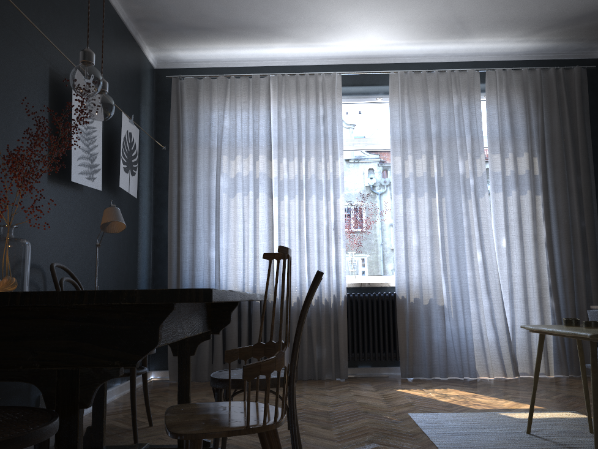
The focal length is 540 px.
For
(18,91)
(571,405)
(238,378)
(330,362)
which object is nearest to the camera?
(238,378)

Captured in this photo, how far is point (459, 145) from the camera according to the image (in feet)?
16.2

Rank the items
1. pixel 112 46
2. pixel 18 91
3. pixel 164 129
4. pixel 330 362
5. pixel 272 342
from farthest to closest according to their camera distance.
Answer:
pixel 164 129 → pixel 330 362 → pixel 112 46 → pixel 18 91 → pixel 272 342

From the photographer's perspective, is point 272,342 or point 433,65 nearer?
point 272,342

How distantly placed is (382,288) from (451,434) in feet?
7.50

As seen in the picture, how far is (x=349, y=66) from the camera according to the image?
17.3ft

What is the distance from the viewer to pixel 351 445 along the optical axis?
2.58 meters

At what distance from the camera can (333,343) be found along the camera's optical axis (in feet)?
15.4

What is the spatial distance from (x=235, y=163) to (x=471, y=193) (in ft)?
7.09

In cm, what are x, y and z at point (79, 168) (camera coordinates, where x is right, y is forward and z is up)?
(-132, 327, 34)

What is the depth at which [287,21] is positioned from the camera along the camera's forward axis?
455 centimetres

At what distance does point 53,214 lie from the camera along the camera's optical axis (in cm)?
312

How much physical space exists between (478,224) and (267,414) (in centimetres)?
372

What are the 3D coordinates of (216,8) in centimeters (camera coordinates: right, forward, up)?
(-66, 433, 171)

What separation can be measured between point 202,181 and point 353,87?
171 centimetres

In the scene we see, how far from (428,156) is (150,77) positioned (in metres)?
2.70

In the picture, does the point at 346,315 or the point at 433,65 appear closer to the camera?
the point at 346,315

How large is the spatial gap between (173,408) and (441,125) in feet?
13.2

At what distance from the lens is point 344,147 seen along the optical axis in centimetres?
535

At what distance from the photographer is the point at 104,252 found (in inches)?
153

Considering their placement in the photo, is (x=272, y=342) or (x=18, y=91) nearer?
(x=272, y=342)

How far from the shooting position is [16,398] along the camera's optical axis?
2672 millimetres

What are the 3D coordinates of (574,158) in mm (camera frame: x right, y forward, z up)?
(2474, 4881, 593)
